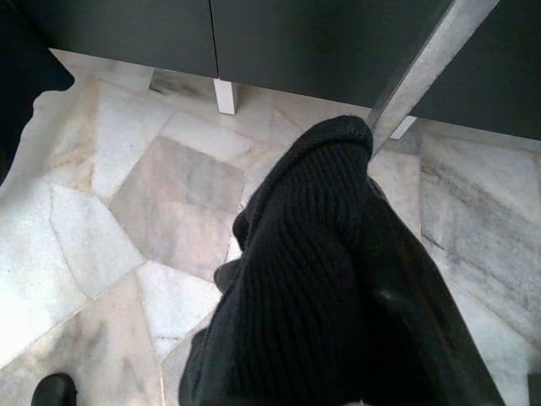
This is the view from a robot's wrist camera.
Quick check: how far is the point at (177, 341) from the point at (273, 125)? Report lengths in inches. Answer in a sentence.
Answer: Going straight from the point at (177, 341) to the point at (273, 125) covers 19.5 inches.
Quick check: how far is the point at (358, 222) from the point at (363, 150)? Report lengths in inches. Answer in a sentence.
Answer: Going straight from the point at (358, 222) to the point at (363, 150) covers 0.6 inches.
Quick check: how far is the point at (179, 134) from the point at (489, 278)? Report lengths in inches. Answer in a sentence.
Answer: Going straight from the point at (179, 134) to the point at (489, 278) covers 28.8 inches.
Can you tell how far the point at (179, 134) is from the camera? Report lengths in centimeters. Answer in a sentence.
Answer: Measured from the camera, the point at (179, 134) is 77.3 centimeters away.
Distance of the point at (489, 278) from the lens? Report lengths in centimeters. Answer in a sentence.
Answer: The estimated depth of the point at (489, 278) from the camera is 70.5 centimeters.
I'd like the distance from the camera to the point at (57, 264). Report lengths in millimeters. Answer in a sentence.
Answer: The point at (57, 264) sits 669 millimeters from the camera.
